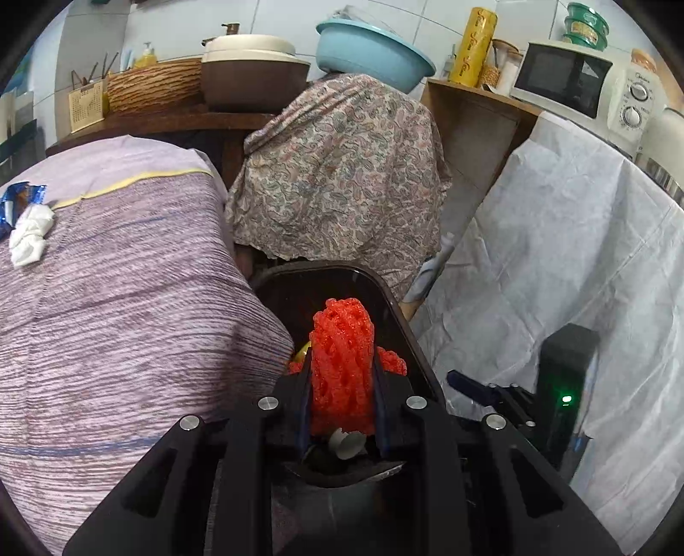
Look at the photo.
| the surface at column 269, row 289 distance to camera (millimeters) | 370 |
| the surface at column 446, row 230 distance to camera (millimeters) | 928 |
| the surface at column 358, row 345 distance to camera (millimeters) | 118 |
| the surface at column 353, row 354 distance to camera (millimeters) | 113 |
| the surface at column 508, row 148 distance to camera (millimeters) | 604 |
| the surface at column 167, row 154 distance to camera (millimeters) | 237 |
